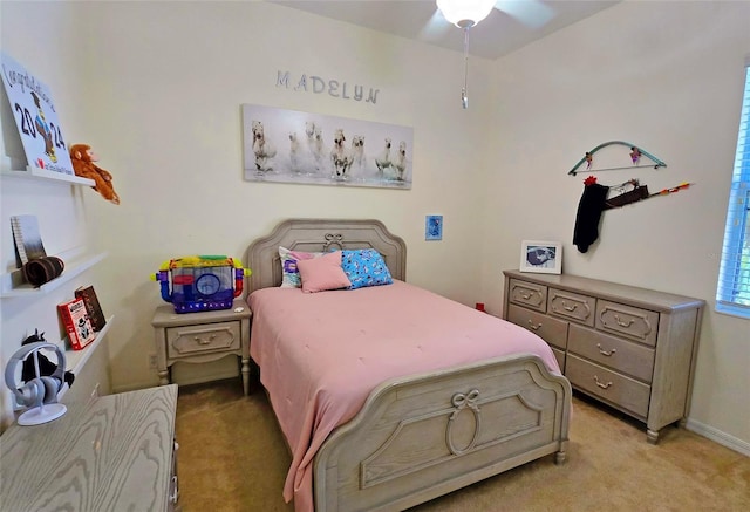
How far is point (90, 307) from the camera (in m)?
1.81
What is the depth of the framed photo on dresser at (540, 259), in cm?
304.3
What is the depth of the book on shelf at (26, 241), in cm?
124.9
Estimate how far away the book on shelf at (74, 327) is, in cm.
157.2
